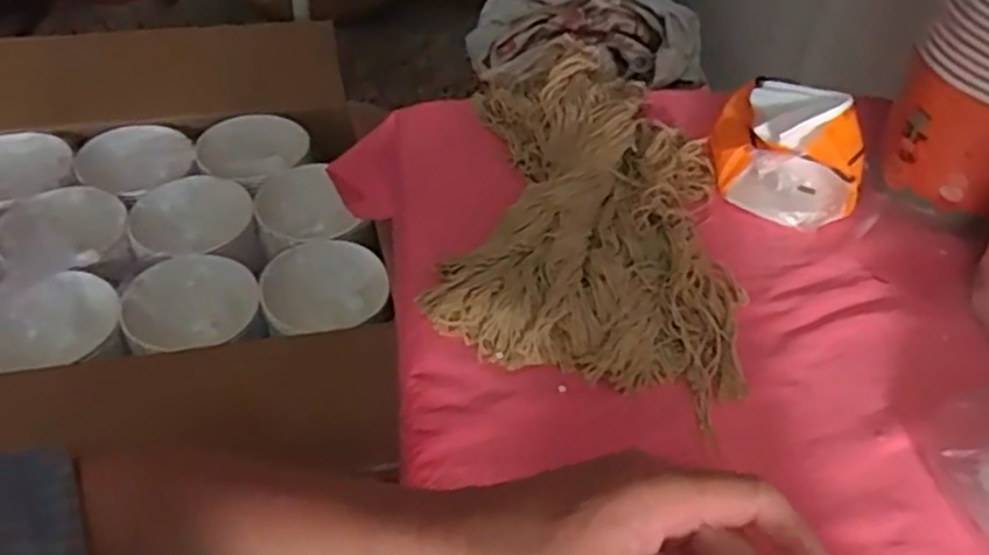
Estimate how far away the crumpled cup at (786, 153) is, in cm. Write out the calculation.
Endpoints: (710, 152), (865, 152)
Actual size ≈ 13.7 cm
Size in pixels = 865 - 710 = 155 px
Focal length ≈ 780 px
Depth = focal length × actual size / size in pixels = 780 × 13.7 / 155 = 68.9 cm
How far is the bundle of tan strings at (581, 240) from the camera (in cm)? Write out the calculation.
Endpoints: (422, 294), (744, 393)
Actual size ≈ 27.8 cm
Size in pixels = √((744 - 422)² + (393 - 294)²) = 337 px
Depth = focal length × actual size / size in pixels = 780 × 27.8 / 337 = 64.3 cm
